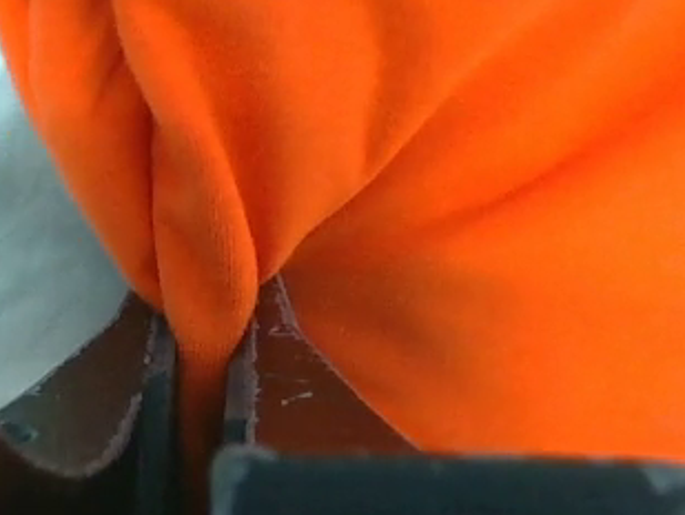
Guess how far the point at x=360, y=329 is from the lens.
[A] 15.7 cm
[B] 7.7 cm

A

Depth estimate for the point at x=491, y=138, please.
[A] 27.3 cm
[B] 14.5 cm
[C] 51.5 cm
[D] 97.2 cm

B

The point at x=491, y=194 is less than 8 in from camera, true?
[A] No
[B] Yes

B

